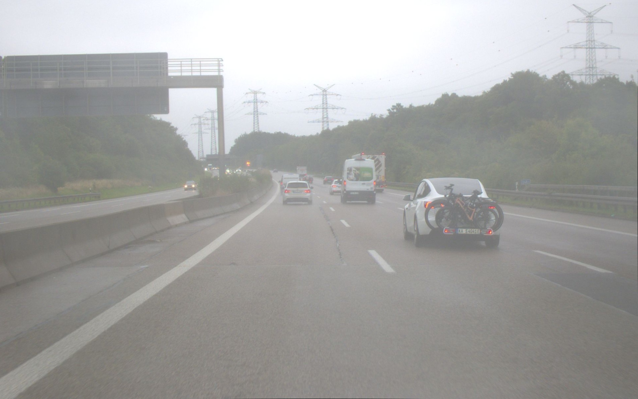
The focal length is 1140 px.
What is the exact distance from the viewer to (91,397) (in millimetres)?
8066

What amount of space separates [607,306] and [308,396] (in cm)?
702

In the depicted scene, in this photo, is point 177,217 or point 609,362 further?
point 177,217

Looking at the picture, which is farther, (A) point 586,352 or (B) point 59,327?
(B) point 59,327

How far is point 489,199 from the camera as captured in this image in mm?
23924

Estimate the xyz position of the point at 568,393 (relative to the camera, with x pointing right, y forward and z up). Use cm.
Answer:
(184, 834, -144)

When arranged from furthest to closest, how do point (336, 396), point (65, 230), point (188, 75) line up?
point (188, 75)
point (65, 230)
point (336, 396)

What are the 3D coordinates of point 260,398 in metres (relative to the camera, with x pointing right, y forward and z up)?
(-0.39, 7.98, -1.41)

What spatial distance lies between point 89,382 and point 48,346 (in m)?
2.16

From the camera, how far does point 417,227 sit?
23.8 meters

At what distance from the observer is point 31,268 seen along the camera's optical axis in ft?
57.8

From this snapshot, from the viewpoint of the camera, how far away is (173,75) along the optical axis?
65.6m

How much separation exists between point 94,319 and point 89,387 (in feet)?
14.5

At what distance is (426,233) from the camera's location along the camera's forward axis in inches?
948

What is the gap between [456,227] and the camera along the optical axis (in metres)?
24.0

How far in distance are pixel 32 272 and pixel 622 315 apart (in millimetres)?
9145

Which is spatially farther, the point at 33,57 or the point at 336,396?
the point at 33,57

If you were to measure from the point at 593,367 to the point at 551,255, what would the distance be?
14.5 m

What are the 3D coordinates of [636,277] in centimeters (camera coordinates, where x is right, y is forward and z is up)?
(512, 1825, -130)

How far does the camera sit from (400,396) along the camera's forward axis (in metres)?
8.16

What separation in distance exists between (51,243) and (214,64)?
45.8 m

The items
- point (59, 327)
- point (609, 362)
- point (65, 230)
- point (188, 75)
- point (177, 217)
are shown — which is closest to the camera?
point (609, 362)

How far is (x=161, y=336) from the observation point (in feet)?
37.2
